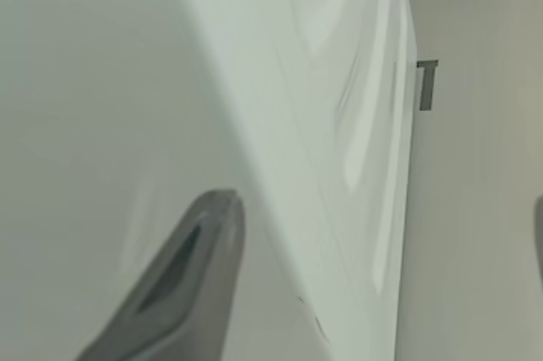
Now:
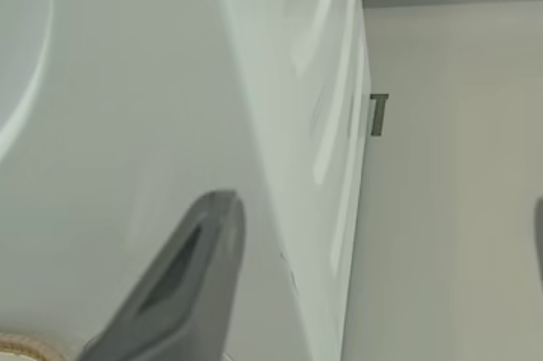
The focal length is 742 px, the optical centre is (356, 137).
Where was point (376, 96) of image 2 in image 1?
[424, 63]
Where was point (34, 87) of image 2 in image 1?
out of view
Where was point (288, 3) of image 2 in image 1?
out of view
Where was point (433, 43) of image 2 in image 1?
out of view
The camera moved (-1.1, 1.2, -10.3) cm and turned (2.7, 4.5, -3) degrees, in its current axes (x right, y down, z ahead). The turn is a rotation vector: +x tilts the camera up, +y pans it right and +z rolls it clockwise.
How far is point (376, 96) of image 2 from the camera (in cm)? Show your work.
In image 1: (424, 63)
Lens distortion: small
Without the rotation = (424, 63) rotated by (-2.7, -4.5, 3) degrees = (368, 101)
Shift in x = 368 - 376 = -8 px, too small to triangulate
Depth ~ 82.2 cm
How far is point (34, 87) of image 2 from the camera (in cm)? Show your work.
In image 1: out of view, so can't triangulate
Depth ~ 33.5 cm
